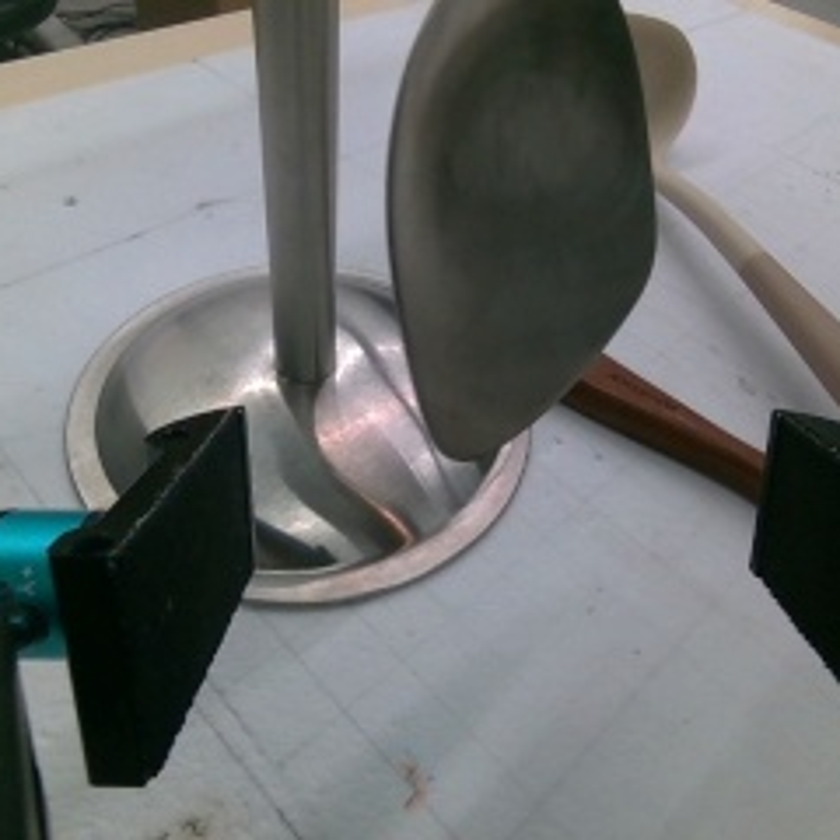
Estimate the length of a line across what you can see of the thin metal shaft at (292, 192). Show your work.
Real size ~ 1.7 cm
Edges: (267, 192), (334, 192)
Size in pixels = 334 - 267 = 67 px
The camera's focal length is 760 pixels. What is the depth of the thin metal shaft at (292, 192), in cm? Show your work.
Distance = focal length * real size / size in pixels = 760 * 1.7 / 67 = 19.3 cm
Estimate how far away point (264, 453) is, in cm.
23.6
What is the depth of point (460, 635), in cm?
20.5
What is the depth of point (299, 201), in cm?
19.1
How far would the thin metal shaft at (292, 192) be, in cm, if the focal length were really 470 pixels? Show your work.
Distance = focal length * real size / size in pixels = 470 * 1.7 / 67 = 11.9 cm
